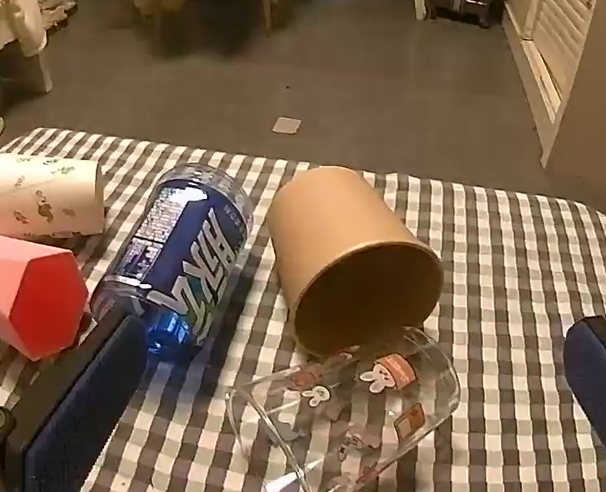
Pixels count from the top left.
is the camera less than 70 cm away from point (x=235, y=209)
yes
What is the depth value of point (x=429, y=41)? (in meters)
1.879
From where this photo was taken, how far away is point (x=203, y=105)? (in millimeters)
1464
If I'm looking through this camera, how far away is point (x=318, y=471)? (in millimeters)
185
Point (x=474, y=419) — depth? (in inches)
10.1
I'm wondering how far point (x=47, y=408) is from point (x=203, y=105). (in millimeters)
1483
